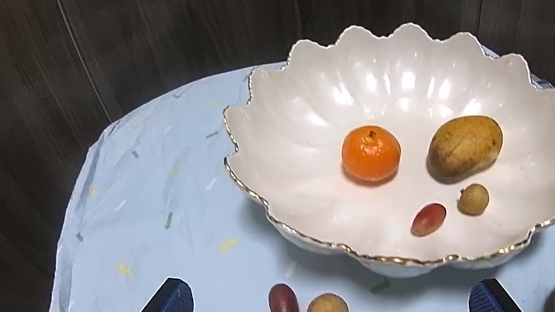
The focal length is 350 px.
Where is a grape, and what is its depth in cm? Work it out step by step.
Location: (428, 219)
Edge pixels: (413, 235), (443, 206)
Apparent span = √((443 − 413)² + (235 − 206)²) = 42 px
True span ≈ 3.0 cm
Distance from the camera = focal length × true span ÷ apparent span = 350 × 3.0 ÷ 42 = 25.0 cm
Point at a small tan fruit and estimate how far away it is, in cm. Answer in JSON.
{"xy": [473, 198], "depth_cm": 24.2}
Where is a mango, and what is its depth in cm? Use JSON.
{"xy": [464, 147], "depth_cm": 26.0}
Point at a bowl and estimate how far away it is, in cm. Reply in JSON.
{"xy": [278, 115], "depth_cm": 30.8}
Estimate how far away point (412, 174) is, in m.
0.285
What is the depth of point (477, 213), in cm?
24.5
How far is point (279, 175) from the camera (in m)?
0.276
